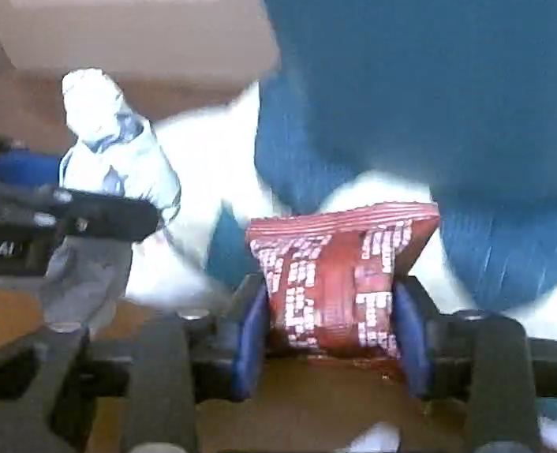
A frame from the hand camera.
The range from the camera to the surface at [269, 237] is 0.147 m.
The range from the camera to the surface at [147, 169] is 0.215 m.
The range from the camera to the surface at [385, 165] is 0.362 m.
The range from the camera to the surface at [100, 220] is 0.181 m.
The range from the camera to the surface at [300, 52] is 0.327 m.
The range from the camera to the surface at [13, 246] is 0.147 m.
